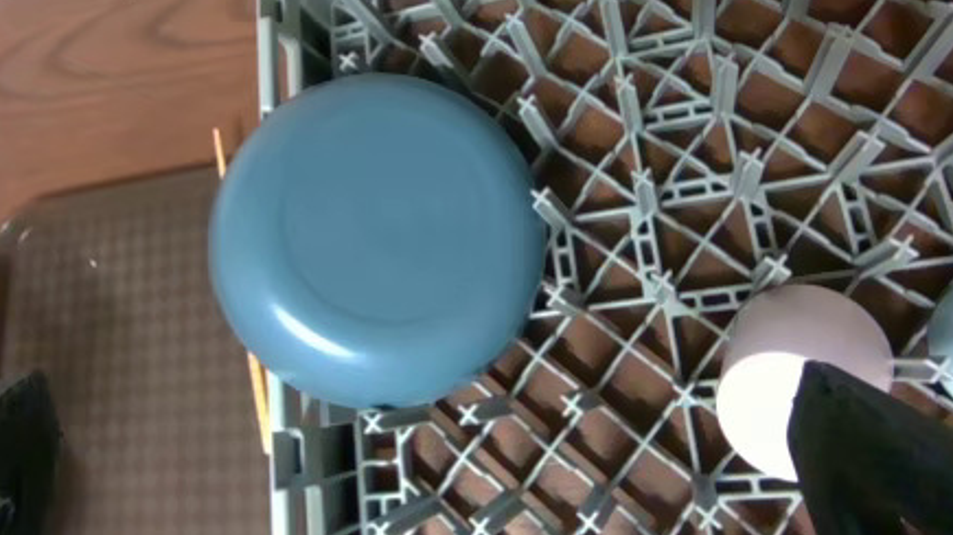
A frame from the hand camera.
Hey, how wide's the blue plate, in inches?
7.2
